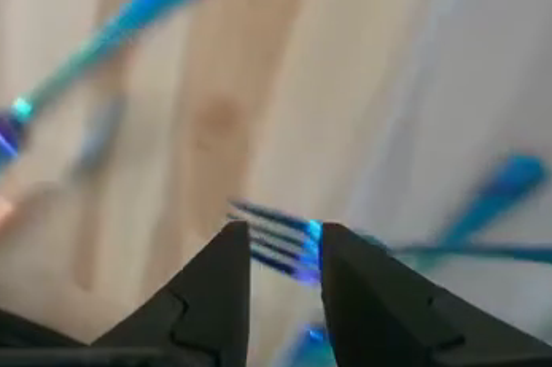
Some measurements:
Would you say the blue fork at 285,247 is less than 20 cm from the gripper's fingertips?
Yes
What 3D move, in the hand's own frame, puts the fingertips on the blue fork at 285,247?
Right by 1.3 cm / down by 7.7 cm / forward by 13.2 cm
